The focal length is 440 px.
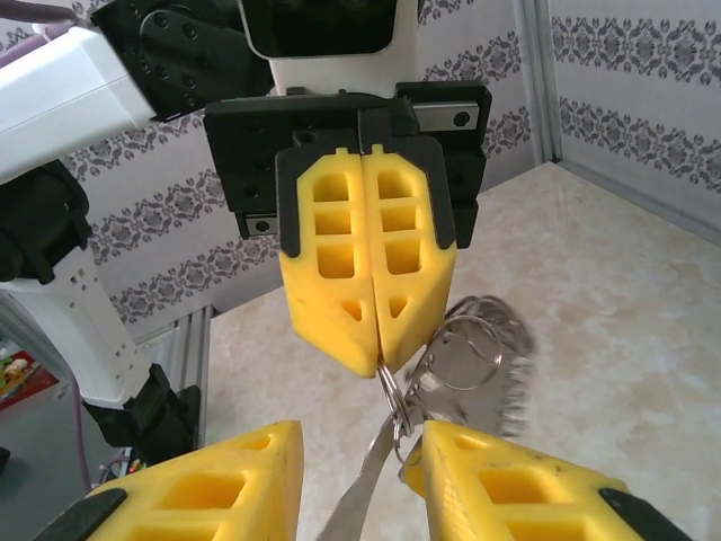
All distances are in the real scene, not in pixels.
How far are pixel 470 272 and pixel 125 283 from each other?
609mm

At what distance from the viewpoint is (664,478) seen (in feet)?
1.24

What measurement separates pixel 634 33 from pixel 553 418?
0.51m

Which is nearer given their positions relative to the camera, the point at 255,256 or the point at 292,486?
the point at 292,486

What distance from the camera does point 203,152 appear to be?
72.1cm

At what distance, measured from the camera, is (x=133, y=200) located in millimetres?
732

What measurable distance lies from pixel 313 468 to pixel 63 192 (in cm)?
37.6

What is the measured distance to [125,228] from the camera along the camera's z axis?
0.75 m

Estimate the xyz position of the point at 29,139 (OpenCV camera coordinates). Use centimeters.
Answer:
(-21.0, -8.6, 27.8)

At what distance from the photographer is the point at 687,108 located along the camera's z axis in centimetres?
55.2

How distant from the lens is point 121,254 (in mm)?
773

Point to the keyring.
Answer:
(509, 378)

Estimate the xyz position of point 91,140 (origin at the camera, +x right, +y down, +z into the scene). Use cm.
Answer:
(-16.5, -8.3, 26.9)

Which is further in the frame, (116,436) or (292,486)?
(116,436)

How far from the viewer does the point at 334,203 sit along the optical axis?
0.422 feet

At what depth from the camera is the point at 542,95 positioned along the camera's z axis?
79.8cm

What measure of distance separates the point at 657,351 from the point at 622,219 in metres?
0.25
